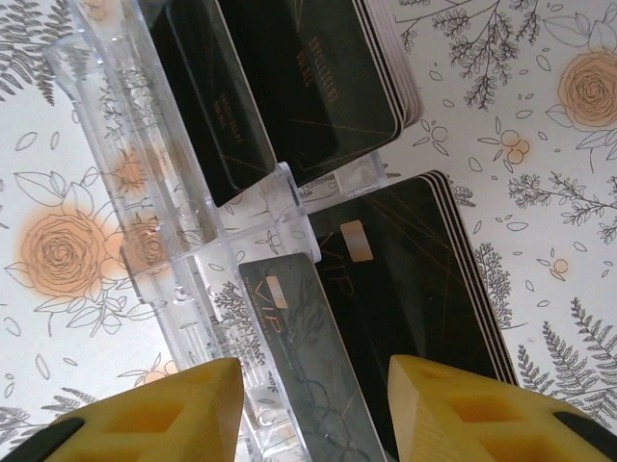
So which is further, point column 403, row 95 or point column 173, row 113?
point column 173, row 113
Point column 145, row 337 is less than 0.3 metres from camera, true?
yes
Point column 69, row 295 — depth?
about 0.184 metres
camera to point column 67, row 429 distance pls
about 0.060 metres
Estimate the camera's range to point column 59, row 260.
about 0.183 metres
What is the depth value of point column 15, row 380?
about 0.184 metres
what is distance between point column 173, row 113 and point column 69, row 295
about 0.103 metres
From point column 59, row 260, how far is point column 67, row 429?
about 0.150 metres
